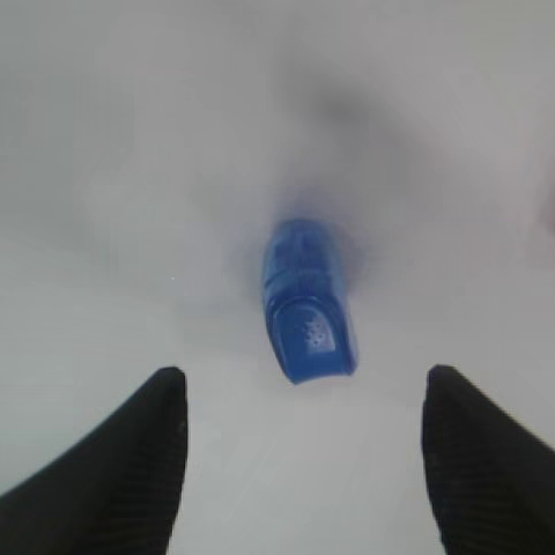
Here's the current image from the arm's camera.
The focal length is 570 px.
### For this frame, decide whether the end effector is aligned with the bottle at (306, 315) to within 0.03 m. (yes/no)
yes

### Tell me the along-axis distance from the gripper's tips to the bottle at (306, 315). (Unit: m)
0.012

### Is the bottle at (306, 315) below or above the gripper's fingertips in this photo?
above

